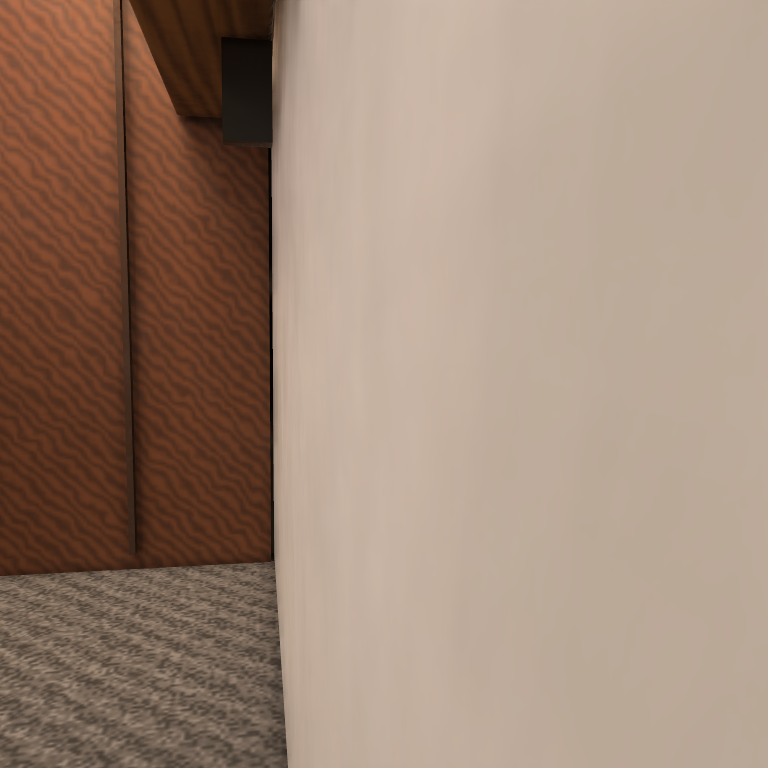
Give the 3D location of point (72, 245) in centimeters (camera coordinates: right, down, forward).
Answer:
(-78.3, -34.8, 175.5)

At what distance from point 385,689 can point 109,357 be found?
1738mm

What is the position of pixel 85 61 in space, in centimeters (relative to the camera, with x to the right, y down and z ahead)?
(-73.4, -79.3, 171.6)

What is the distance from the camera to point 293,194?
2.483 feet

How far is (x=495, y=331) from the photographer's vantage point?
115 mm

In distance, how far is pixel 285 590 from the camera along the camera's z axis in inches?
43.66

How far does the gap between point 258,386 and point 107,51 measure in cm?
90.9

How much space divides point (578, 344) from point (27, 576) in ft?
6.659

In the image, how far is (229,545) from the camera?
75.00 inches

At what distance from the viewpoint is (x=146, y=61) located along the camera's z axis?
1741 millimetres

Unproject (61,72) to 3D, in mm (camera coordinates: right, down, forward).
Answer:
(-790, -763, 1710)

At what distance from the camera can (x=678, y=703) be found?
0.065 metres

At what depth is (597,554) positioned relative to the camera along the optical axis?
0.081 metres

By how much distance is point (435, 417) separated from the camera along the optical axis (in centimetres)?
15.5

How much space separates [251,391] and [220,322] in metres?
0.200

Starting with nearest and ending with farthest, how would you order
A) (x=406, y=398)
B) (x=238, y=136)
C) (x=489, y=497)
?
(x=489, y=497) → (x=406, y=398) → (x=238, y=136)

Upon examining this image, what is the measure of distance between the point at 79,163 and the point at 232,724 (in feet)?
4.438

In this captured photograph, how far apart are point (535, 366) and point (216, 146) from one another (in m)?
1.853

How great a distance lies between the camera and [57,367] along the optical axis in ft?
5.838

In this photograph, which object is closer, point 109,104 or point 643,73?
point 643,73

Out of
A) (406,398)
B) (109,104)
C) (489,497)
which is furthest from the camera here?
(109,104)

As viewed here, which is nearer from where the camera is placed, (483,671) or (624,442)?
(624,442)

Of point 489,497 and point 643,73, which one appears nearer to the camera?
point 643,73
